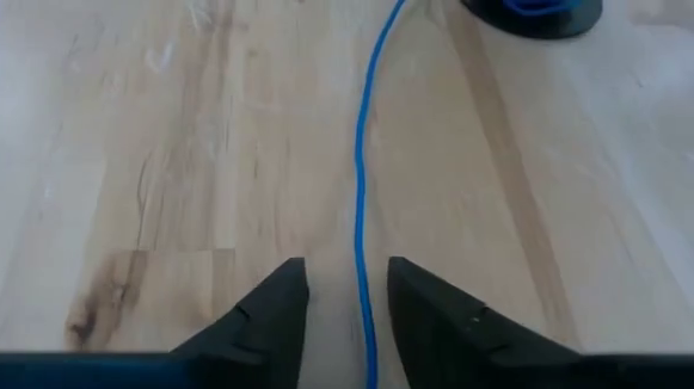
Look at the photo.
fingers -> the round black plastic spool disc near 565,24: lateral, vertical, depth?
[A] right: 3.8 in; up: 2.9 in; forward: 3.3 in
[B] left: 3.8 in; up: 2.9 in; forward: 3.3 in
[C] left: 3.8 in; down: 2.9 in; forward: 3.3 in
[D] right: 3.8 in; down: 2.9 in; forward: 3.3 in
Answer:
[A]
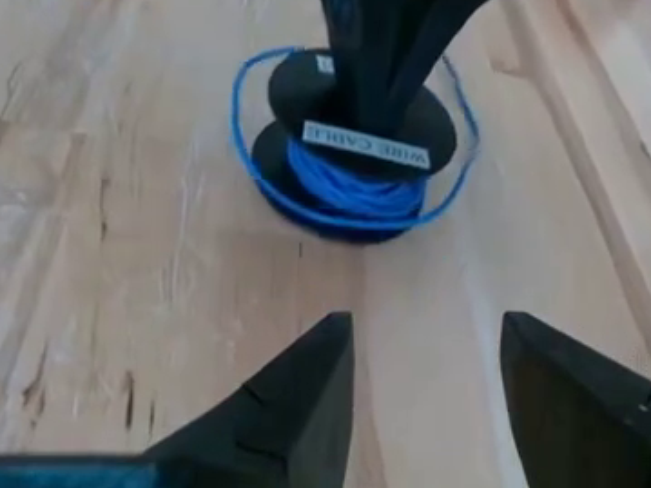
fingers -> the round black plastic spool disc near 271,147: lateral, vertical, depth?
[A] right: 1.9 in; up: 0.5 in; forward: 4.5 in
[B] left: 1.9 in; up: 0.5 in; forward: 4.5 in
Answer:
[B]
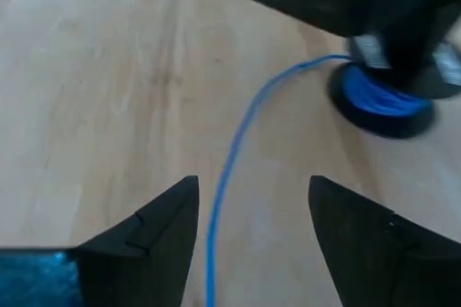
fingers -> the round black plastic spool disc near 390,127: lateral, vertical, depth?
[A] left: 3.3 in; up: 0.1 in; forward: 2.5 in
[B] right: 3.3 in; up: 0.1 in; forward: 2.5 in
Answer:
[B]
